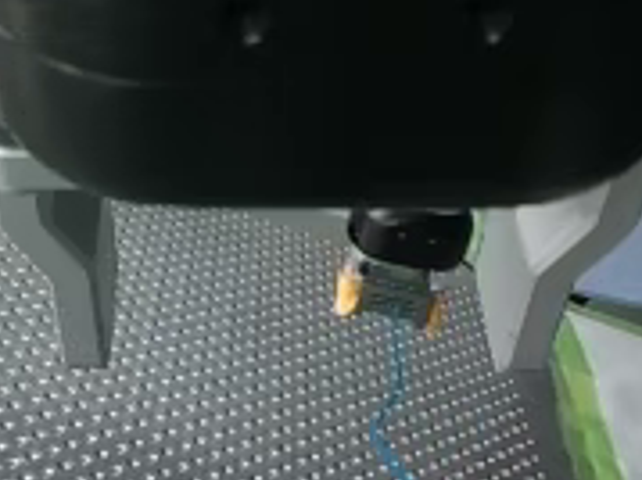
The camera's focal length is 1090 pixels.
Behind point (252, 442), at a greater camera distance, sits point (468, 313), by 11.1 in.
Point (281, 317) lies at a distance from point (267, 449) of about 6.8 in.
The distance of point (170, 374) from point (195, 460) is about 3.3 in.
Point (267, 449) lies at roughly 28.2 in from the camera.
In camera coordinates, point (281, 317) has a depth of 34.3 in.
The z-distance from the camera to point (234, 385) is 30.1 in.
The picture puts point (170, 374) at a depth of 29.4 in.
